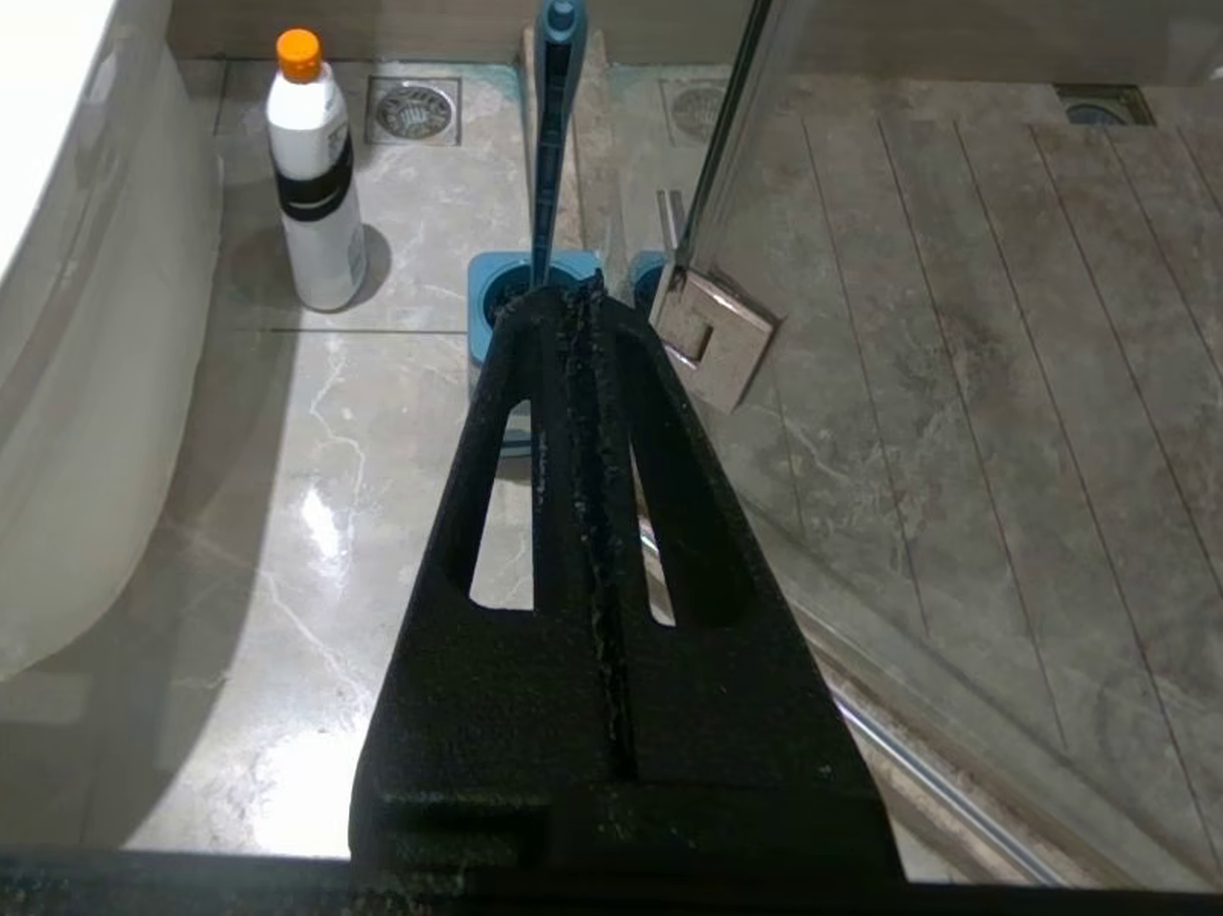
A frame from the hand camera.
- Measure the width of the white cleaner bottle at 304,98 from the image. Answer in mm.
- 56 mm
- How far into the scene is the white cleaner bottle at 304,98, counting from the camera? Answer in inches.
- 26.8 in
